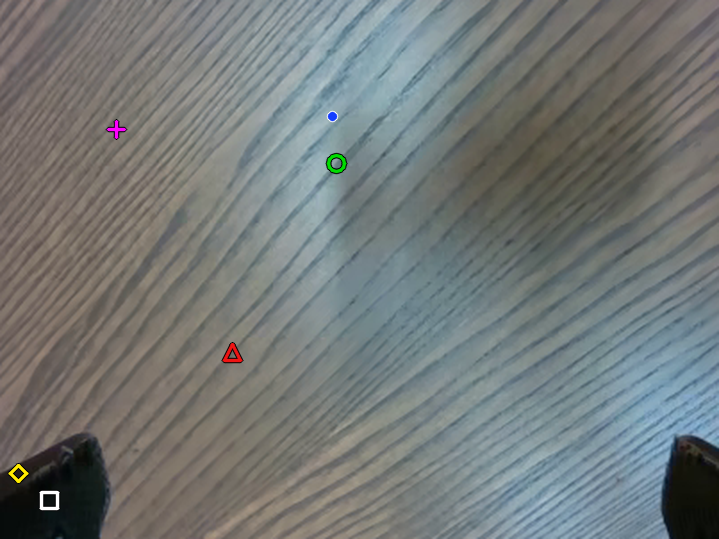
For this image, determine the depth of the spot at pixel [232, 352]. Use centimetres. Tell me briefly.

It's 26.7 cm away.

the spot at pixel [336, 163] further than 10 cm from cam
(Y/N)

Y

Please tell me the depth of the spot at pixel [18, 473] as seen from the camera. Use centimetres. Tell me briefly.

Somewhere near 7.9 cm.

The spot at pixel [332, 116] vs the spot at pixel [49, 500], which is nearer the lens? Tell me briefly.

The spot at pixel [49, 500] is in front.

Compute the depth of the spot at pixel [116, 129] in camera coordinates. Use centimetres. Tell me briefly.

About 24.7 cm from the camera.

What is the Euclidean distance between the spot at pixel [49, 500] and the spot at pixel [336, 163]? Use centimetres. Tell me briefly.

Approximately 17.4 cm.

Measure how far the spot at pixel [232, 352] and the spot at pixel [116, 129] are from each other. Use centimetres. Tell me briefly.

Estimated: 10.9 cm.

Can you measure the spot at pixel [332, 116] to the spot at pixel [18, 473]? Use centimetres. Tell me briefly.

17.8 cm

